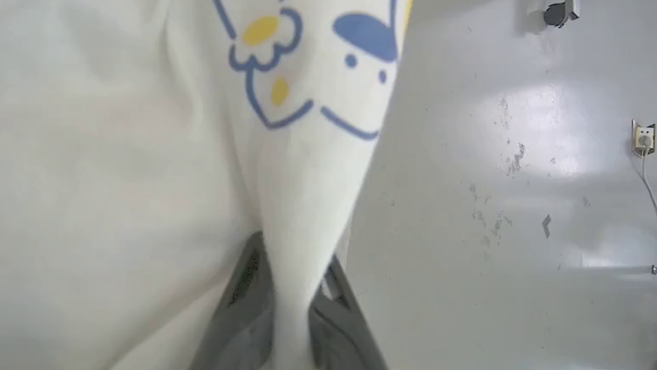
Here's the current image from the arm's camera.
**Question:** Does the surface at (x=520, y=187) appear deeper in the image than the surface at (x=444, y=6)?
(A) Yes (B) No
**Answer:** A

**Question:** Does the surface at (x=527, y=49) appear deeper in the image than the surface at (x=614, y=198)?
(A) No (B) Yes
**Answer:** A

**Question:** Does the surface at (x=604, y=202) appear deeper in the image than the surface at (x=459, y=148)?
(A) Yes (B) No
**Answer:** A

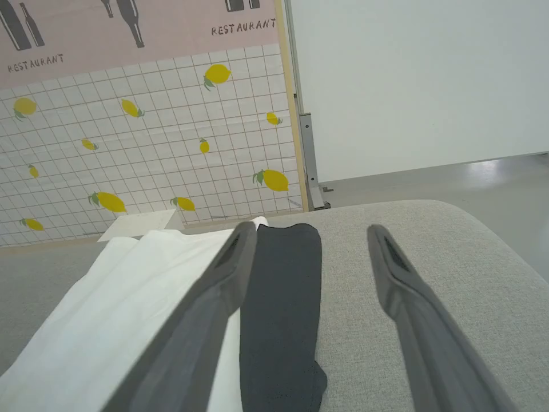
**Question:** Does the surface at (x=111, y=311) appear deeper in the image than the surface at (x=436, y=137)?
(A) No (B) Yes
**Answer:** A

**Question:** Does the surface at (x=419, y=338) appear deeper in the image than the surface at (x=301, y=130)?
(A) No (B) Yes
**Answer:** A

